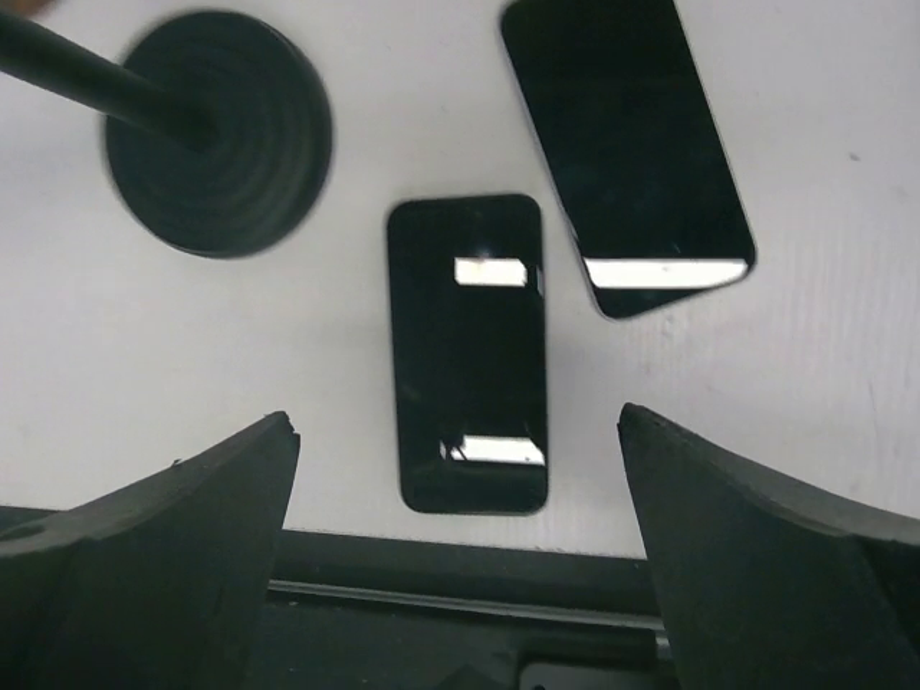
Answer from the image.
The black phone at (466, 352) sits 25.6 cm from the camera.
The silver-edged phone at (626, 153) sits 23.5 cm from the camera.
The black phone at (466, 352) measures 6.9 cm across.
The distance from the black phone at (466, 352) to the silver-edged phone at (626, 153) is 11.0 cm.
